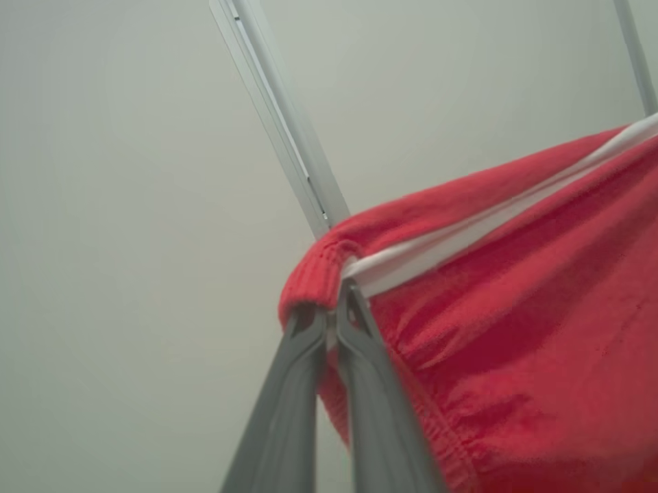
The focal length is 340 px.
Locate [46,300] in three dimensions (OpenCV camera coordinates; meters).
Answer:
(-0.332, 0.064, 0.389)

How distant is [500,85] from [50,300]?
31.17 inches

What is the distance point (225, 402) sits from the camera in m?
0.466

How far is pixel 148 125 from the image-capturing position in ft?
1.460

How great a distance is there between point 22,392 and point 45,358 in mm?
44

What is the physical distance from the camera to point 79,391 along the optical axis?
396 mm

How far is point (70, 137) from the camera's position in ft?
1.337

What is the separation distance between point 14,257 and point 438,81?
0.663m

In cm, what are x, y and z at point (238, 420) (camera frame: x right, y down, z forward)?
(-13.1, 25.1, 47.0)

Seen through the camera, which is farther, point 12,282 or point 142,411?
point 142,411

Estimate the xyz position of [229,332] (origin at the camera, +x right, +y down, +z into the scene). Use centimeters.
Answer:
(-14.2, 12.3, 47.5)

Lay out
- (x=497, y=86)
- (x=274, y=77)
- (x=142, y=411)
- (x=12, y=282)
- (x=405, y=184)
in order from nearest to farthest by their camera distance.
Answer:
(x=12, y=282) → (x=142, y=411) → (x=274, y=77) → (x=405, y=184) → (x=497, y=86)

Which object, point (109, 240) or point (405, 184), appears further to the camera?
point (405, 184)

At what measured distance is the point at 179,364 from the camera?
0.445 metres

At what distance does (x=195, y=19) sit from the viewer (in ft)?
1.523

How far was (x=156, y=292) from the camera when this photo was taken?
1.444 ft

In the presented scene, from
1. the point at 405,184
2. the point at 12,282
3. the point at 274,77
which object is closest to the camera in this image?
the point at 12,282

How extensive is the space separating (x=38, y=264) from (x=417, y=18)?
664 millimetres

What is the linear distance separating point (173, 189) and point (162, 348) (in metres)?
0.213

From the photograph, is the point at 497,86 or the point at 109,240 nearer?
the point at 109,240

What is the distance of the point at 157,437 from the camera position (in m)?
0.428

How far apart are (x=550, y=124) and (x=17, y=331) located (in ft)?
3.075

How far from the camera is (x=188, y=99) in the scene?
46.6 cm
